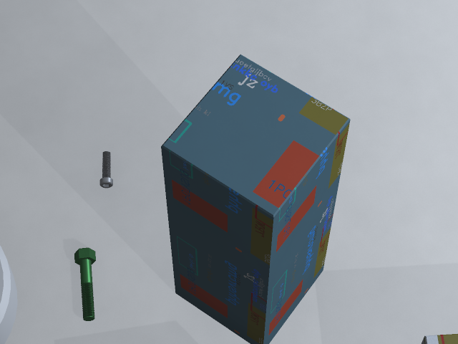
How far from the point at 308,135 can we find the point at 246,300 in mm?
139

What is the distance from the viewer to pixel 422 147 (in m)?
0.827

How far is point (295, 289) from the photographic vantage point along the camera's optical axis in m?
0.730

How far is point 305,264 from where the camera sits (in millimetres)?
714

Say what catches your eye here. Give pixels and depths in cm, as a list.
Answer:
- bolt [106, 170]: 80.9 cm

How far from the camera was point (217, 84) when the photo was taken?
0.617 meters

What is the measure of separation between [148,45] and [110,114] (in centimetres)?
6.7

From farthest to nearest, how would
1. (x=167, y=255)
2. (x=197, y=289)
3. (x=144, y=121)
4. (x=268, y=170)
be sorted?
(x=144, y=121)
(x=167, y=255)
(x=197, y=289)
(x=268, y=170)

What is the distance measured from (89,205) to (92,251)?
1.62 inches

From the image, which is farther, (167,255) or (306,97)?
(167,255)

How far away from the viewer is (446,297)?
77.1 centimetres

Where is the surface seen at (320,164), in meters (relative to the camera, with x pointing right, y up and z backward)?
(0.048, 0.004, -0.604)

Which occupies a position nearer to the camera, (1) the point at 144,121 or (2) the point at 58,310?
(2) the point at 58,310

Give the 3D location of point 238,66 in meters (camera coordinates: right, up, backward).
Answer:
(0.005, 0.057, -0.623)

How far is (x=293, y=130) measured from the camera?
1.979ft

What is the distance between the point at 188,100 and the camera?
84.6cm

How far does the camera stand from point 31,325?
0.761 m

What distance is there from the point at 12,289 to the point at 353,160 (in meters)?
0.257
